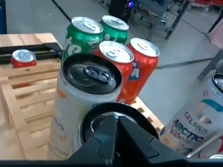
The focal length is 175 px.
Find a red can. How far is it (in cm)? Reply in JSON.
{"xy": [23, 58], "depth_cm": 44.4}
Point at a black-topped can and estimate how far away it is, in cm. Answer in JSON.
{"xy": [93, 119], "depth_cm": 11.8}
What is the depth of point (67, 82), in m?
0.137
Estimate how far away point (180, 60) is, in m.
3.037
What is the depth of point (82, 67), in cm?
15.5
